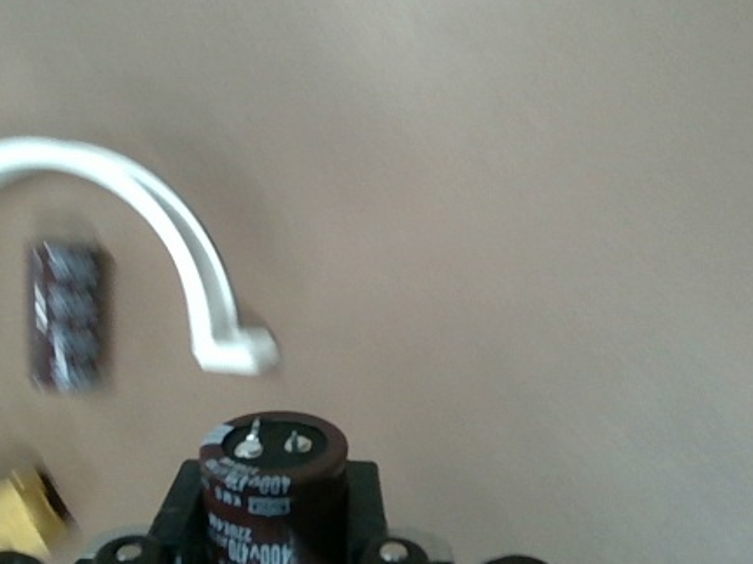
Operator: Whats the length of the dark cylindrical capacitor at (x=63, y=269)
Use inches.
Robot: 2.5 inches
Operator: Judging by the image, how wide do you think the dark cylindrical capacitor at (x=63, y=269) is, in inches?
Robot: 1.2 inches
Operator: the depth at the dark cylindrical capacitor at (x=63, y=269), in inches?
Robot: 11.1 inches
